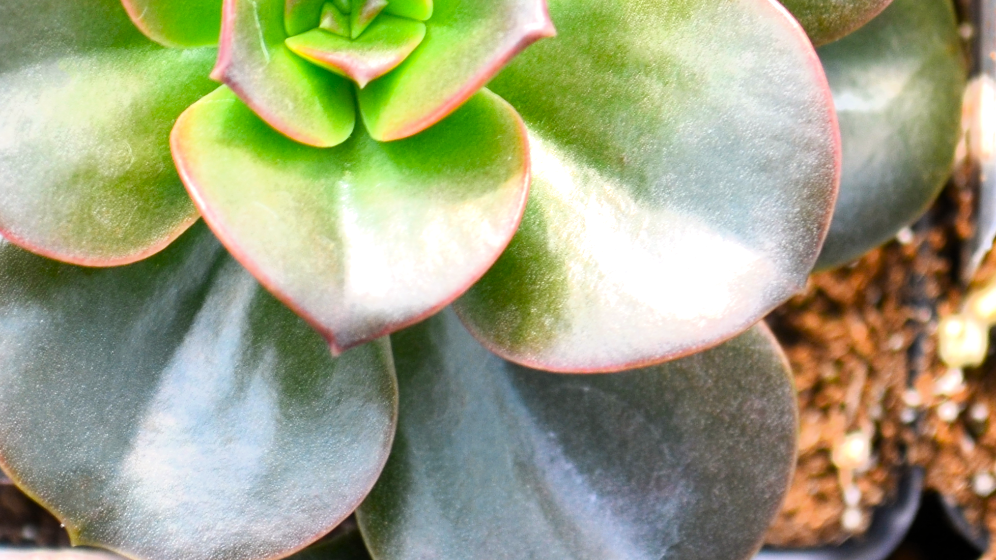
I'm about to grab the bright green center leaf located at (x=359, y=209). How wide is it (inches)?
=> 1 inch, roughly.
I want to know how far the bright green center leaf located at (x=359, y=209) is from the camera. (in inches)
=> It's about 6 inches away.
